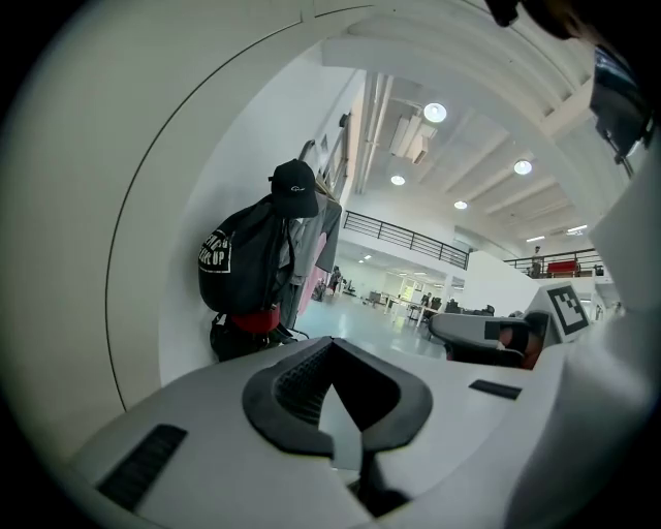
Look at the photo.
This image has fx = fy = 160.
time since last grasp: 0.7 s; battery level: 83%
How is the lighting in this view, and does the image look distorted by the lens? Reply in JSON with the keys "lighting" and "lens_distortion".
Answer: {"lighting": "bright", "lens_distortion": true}
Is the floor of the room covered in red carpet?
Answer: No, it isn't.
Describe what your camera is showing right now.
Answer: A wide fisheye view shows a black and grey gripper in front, a dark backpack, a cap and clothes hanging by a white wall, and a large bright open room with railings and ceiling lights beyond.
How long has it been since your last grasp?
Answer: It has been 0.7 s since my last grasp.
Given 0.21 metres, is the cap near (295, 188) nearer the camera than that?
Answer: No.
Report the point-to-point distance between the cap near (295, 188) and the spot at pixel (250, 254). Answer in m.
Answer: 0.28 metres.
